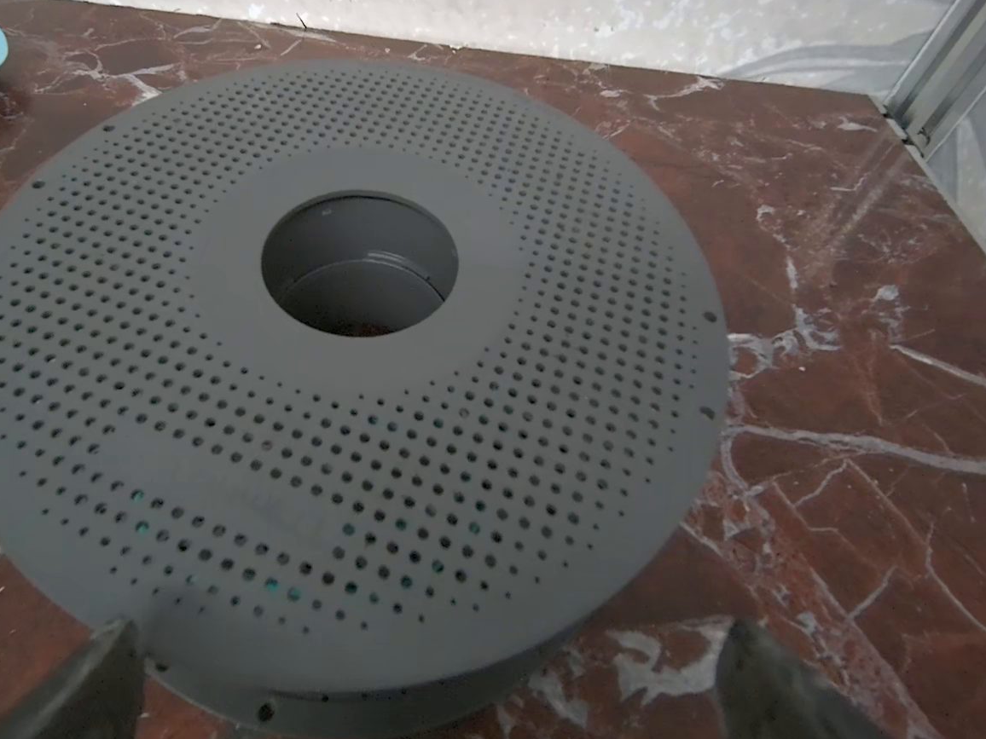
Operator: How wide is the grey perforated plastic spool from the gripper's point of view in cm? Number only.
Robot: 19.1
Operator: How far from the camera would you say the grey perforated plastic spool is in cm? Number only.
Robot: 11.6
